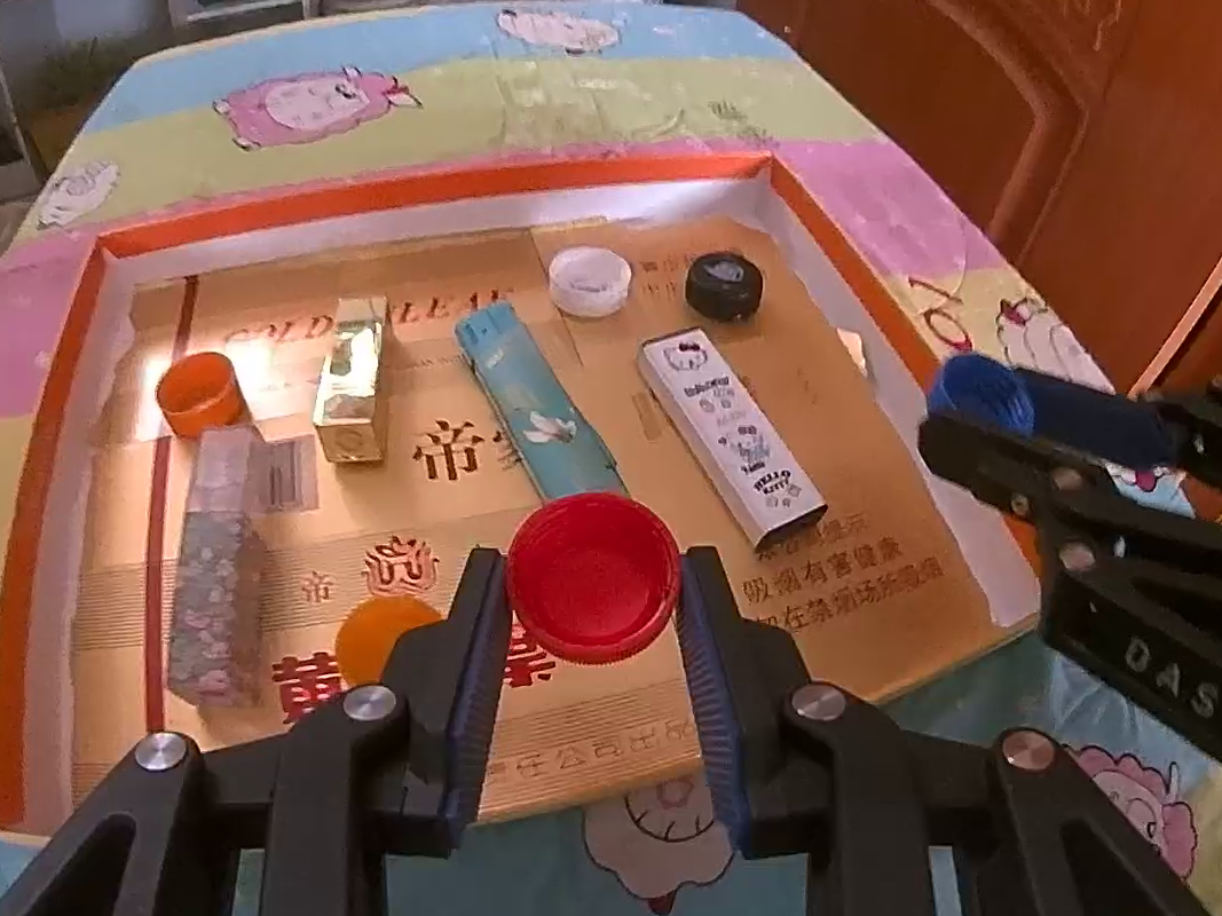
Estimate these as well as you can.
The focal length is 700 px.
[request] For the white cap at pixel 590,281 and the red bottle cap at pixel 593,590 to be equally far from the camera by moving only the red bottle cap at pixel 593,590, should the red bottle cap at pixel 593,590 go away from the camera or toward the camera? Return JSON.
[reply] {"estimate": "away from the camera"}
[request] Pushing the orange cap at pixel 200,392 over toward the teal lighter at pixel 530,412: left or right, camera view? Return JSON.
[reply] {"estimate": "right"}
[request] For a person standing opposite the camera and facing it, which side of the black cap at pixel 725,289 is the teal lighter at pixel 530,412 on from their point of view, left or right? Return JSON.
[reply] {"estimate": "right"}
